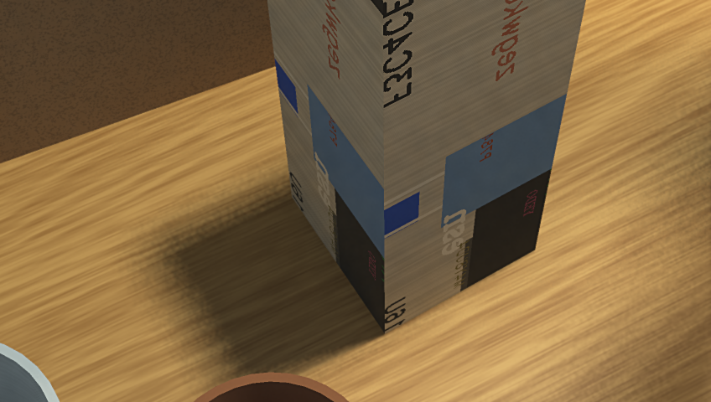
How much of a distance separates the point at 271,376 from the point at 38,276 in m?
0.157

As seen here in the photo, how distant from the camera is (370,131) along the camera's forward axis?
37.6 centimetres

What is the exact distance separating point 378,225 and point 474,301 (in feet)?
0.283

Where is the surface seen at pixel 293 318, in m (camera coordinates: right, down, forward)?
(-0.024, 0.045, 0.486)

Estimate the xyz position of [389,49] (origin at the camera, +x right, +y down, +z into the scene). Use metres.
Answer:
(0.009, -0.040, 0.334)

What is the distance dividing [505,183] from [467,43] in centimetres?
9.4

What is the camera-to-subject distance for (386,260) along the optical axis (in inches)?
17.01

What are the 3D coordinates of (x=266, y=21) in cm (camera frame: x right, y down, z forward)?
(-3.7, -7.4, 52.2)

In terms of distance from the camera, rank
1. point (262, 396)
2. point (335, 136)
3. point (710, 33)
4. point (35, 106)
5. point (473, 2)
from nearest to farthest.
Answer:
point (473, 2) < point (262, 396) < point (335, 136) < point (35, 106) < point (710, 33)

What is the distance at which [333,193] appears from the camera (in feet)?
1.478

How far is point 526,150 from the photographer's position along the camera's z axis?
1.395ft

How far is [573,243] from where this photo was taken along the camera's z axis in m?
0.501

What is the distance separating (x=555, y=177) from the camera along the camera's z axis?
1.696ft

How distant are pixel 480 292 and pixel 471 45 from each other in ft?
0.517

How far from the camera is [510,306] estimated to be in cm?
48.7

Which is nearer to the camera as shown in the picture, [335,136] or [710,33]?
[335,136]

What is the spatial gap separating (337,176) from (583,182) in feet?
0.419

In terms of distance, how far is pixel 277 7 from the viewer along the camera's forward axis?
0.404 m

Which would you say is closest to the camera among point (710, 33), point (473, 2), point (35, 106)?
point (473, 2)

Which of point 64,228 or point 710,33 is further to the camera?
point 710,33

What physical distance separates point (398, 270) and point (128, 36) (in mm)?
146

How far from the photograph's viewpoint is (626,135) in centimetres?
52.7

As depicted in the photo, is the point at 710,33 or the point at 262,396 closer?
the point at 262,396
